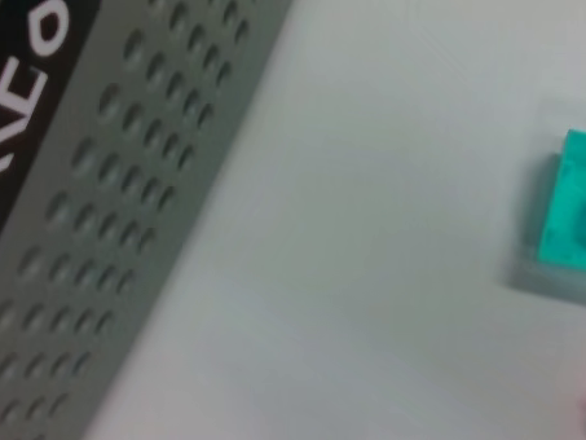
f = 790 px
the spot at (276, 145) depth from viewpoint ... 21 cm.
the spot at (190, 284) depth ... 21 cm.
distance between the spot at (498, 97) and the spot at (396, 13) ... 4 cm.
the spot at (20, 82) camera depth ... 11 cm.
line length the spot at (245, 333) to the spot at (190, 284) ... 2 cm.
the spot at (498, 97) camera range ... 20 cm.
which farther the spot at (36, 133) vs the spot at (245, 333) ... The spot at (245, 333).
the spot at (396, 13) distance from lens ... 21 cm.
